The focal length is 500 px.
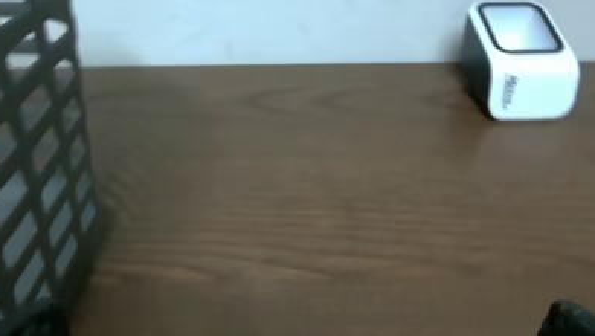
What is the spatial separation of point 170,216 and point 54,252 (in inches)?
5.01

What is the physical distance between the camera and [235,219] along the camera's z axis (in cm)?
37.0

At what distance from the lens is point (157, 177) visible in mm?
413

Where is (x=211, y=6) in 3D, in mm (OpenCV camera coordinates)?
(-100, -187, 569)

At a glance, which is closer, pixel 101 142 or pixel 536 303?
pixel 536 303

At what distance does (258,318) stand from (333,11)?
1.299 ft

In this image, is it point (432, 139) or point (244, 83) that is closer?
point (432, 139)

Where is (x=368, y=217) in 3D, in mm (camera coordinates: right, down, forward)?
(53, 37, 372)

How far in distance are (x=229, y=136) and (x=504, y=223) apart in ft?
0.819

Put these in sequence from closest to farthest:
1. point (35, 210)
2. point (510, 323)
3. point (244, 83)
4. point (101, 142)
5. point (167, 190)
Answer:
point (35, 210) → point (510, 323) → point (167, 190) → point (101, 142) → point (244, 83)

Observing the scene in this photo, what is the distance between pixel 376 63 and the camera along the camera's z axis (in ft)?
2.009

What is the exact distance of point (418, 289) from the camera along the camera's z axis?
315mm

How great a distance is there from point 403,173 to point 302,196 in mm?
91

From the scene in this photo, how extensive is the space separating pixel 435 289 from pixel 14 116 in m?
0.252

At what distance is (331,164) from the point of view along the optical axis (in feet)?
1.410

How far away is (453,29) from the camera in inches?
23.41

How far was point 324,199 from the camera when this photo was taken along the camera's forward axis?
0.391 meters

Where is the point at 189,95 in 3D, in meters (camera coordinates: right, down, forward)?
(-0.117, -0.079, 0.538)

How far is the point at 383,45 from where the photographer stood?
60.2 centimetres

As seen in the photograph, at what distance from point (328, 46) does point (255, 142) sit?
0.206 m

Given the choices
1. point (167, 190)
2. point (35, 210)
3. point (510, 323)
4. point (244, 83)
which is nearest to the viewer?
point (35, 210)

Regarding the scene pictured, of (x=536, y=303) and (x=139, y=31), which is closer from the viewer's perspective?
(x=536, y=303)

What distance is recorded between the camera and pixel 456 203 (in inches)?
15.22
